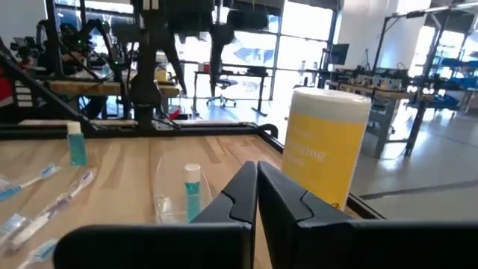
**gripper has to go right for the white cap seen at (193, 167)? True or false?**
false

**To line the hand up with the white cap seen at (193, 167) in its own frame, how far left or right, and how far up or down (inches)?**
3 in to the left, then 4 in down

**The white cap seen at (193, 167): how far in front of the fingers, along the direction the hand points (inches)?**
roughly 8 in

